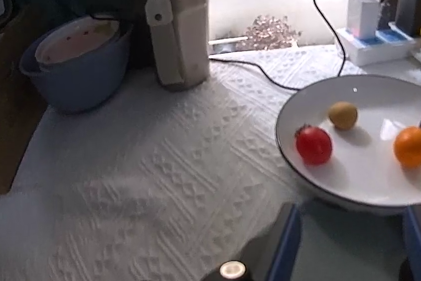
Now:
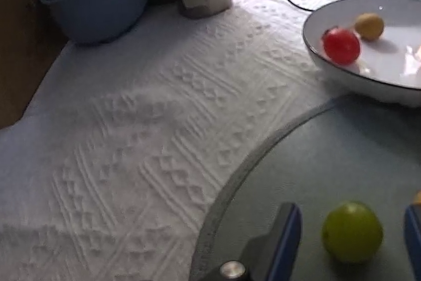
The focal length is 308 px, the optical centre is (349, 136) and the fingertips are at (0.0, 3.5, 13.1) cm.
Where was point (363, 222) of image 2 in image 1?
out of view
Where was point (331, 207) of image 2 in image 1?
out of view
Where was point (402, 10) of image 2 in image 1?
[378, 89]
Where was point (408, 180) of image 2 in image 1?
out of view
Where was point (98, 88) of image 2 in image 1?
[82, 171]
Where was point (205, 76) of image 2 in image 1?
[184, 168]
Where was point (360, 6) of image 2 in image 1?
[334, 88]
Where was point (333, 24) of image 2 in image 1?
[306, 121]
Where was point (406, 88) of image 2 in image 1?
[373, 204]
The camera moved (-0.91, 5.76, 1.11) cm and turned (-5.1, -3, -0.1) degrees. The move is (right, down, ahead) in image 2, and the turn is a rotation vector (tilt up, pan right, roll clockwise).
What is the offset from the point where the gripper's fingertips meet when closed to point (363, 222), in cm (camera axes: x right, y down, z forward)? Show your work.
In image 1: out of view, so can't triangulate
Depth ≈ 13.3 cm
Right of the camera = (x − centre x) × depth / focal length = (363 − 349) × 13.3 / 308 = 0.6 cm
Down from the camera = (y − centre y) × depth / focal length = (222 − 136) × 13.3 / 308 = 3.7 cm
From the fingertips = (right, down, depth) − fingertips = (0.6, 3.7, 13.3) − (0.0, 3.5, 13.1) = (0.6, 0.2, 0.2) cm
Between the fingers? yes
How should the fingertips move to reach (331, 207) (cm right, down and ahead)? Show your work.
In image 1: out of view, so can't triangulate
Depth ≈ 16.5 cm
Right of the camera = (x − centre x) × depth / focal length = (331 − 349) × 16.5 / 308 = -1.0 cm
Down from the camera = (y − centre y) × depth / focal length = (207 − 136) × 16.5 / 308 = 3.8 cm
From the fingertips = (right, down, depth) − fingertips = (-1.0, 3.8, 16.5) − (0.0, 3.5, 13.1) = (-1.0, 0.3, 3.4) cm
Between the fingers? no
